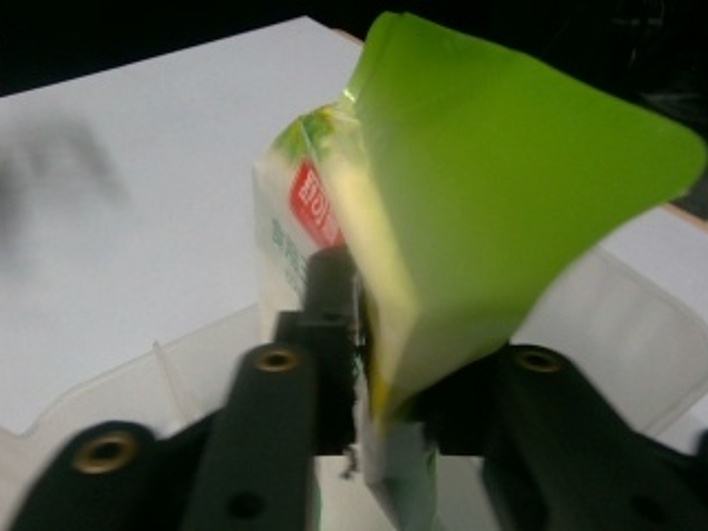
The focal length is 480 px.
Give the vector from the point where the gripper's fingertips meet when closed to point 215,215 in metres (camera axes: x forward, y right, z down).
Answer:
(0.255, -0.111, -0.045)

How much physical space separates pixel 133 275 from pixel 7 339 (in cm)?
8.4

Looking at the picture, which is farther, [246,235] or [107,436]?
[246,235]

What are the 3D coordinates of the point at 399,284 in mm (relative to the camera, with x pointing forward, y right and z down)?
(81, 7, 3)

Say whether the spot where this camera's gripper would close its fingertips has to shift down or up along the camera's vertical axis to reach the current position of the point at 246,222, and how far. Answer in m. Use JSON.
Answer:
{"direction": "up", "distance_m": 0.039}

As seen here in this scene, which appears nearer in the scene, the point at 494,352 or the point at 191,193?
the point at 494,352

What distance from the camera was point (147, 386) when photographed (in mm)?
261

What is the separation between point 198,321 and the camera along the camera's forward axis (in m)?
0.294

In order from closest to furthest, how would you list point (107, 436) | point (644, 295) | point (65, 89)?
point (107, 436) < point (644, 295) < point (65, 89)

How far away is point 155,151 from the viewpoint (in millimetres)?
439

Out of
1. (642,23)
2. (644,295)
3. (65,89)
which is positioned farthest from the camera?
(642,23)

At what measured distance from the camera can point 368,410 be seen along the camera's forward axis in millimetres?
83

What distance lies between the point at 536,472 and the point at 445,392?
1.02 inches

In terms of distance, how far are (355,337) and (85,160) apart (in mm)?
447

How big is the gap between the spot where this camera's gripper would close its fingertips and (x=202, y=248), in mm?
255

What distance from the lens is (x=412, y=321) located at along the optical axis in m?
0.077

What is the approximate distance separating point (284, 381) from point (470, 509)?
0.204 m

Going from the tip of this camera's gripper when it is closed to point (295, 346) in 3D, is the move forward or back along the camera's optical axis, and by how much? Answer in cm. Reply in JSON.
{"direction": "back", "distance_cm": 3.7}

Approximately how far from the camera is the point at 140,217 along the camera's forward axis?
37.0 centimetres

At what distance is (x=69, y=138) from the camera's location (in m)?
0.464

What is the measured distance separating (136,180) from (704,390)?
421 mm

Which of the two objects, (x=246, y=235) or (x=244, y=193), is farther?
(x=244, y=193)

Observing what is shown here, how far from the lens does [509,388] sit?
6.9cm

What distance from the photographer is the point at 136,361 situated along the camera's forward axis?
0.274 metres

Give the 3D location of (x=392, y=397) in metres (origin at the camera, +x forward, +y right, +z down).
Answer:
(0.080, 0.006, 0.022)

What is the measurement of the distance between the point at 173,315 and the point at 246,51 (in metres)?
0.425

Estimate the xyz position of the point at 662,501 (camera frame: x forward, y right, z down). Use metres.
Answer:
(0.049, 0.031, 0.024)
